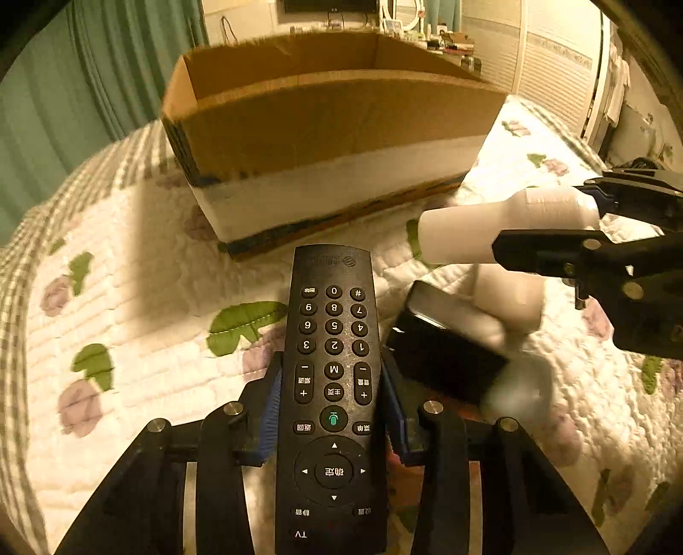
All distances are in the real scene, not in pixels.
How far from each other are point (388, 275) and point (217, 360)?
0.12m

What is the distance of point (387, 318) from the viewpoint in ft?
0.51

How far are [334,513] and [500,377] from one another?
104 millimetres

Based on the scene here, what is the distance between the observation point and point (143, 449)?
0.176ft

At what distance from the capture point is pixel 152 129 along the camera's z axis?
280mm

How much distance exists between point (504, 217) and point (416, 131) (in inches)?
2.81

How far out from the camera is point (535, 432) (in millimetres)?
102

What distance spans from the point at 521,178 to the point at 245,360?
31.1cm

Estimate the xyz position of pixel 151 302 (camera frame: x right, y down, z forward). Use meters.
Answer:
(-0.115, 0.007, 0.140)

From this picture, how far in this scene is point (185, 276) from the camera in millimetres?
153

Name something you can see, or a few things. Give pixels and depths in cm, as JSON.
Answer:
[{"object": "black remote control", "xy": [333, 384], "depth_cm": 9.9}, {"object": "open cardboard box", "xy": [333, 127], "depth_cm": 10.5}, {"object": "flowered quilt", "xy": [149, 333], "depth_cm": 12.9}]

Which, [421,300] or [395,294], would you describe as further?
[395,294]

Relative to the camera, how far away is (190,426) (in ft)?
0.24

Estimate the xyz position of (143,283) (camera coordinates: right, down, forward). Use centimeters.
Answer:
(-12.7, -0.6, 14.5)

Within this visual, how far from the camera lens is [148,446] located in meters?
0.06

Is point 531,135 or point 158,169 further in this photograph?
point 531,135

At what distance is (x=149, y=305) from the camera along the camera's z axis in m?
0.14

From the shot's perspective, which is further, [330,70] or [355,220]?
[330,70]
